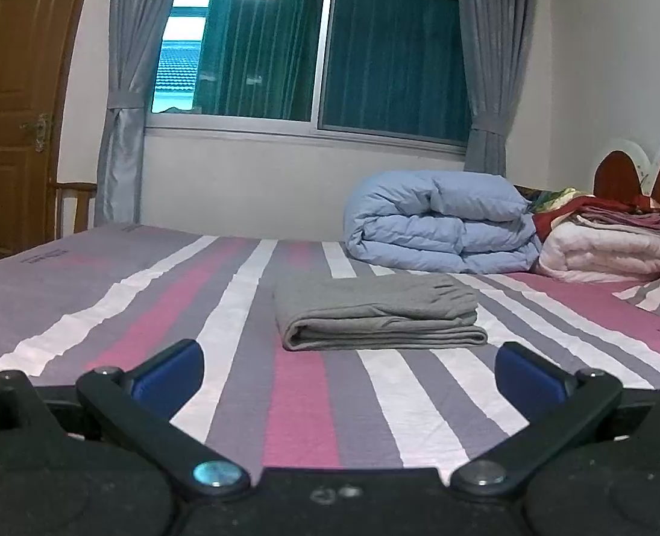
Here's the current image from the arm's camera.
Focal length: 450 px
Question: Locate a striped bed with one point.
Answer: <60, 312>

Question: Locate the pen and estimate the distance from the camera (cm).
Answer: I can't tell, because I don't see any pen.

Question: How far is pixel <239, 323> from where the picture was taken, in cm?
Answer: approximately 62 centimetres

Question: I want to know how far pixel <183, 172> is from pixel <543, 25>. Measure in cm.
Answer: approximately 202 centimetres

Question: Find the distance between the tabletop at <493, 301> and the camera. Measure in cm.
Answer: I can't find the tabletop in this picture.

